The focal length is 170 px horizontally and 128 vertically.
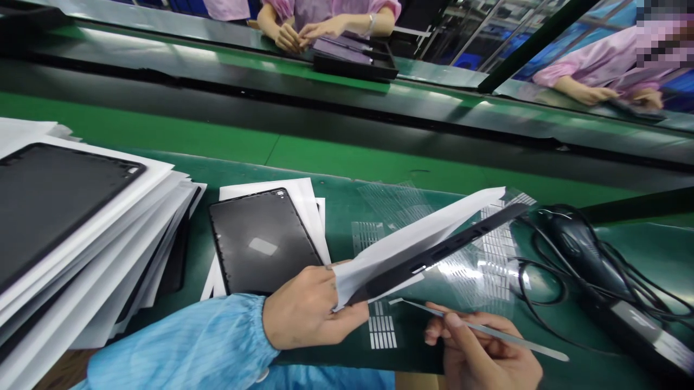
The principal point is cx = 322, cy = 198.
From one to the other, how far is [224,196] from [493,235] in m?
0.480

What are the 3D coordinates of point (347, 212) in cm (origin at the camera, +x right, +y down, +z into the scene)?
(4.4, 3.3, 30.0)

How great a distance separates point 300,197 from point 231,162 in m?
0.163

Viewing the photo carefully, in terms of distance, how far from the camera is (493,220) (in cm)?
9.7

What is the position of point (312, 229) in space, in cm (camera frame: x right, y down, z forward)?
(-1.5, 6.5, 26.2)

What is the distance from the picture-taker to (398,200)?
1.062ft

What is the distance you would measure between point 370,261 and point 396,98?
0.804 m

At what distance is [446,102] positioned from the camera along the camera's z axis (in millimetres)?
626

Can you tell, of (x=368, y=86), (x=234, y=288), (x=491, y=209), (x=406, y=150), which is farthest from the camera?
(x=368, y=86)

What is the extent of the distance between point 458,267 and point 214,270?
0.364 m

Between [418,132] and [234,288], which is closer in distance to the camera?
[234,288]

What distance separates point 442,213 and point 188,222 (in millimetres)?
321

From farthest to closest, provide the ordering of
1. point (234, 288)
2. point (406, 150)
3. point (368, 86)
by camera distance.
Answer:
point (368, 86) > point (406, 150) > point (234, 288)

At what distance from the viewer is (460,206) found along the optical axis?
11.9cm

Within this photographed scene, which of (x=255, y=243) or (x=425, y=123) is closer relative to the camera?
(x=255, y=243)

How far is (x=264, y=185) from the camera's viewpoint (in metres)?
0.286

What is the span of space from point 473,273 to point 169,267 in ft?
1.448

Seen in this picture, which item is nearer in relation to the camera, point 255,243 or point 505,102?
point 255,243

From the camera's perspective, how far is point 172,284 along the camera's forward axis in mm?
208

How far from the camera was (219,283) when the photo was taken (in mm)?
213

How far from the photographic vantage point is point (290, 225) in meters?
0.258

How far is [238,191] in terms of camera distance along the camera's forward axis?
27.5 cm

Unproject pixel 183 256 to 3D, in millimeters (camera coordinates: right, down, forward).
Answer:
(-187, 105, 227)
